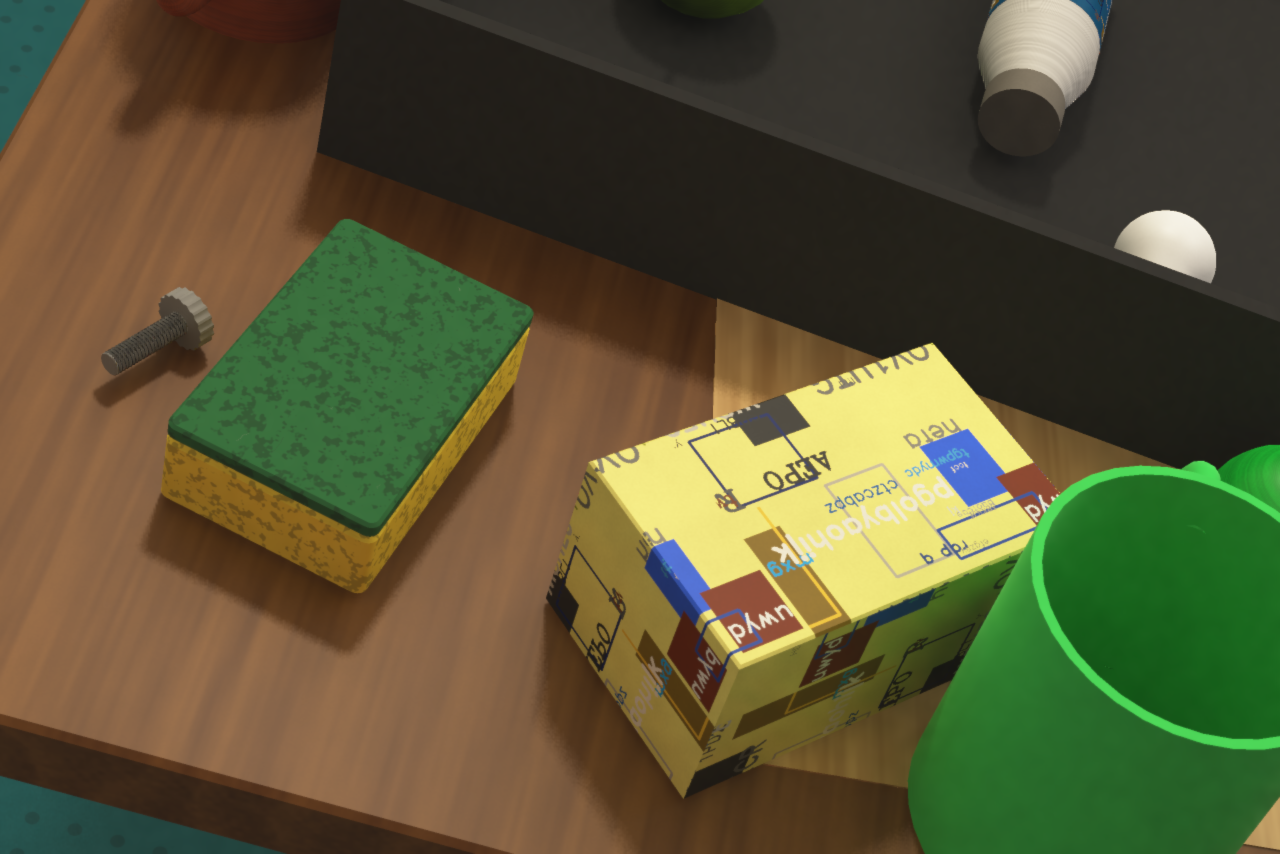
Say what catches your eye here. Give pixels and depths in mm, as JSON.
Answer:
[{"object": "bottle", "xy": [1036, 68], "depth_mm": 861}, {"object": "sponge", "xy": [345, 404], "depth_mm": 689}]

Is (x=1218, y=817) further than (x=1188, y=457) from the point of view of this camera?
No

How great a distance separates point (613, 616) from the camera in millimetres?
667

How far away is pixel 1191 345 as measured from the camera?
757mm

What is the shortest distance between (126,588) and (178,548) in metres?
0.021

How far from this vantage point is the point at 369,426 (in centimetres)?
68.5

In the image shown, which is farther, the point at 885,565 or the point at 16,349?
the point at 16,349

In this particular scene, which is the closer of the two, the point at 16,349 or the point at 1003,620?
the point at 1003,620

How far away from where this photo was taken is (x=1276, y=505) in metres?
0.720

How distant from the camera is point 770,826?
66.6cm

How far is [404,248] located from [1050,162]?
275 mm

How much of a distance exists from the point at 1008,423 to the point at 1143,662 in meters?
0.122

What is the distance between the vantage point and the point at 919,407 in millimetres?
695

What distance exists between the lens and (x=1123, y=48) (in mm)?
943

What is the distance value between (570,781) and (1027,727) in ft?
0.430

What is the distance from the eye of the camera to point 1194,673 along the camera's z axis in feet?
2.246

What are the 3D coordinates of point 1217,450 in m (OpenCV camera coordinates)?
(0.192, 0.008, 0.785)

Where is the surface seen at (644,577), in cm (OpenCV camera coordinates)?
(0.1, 4.1, 64.6)
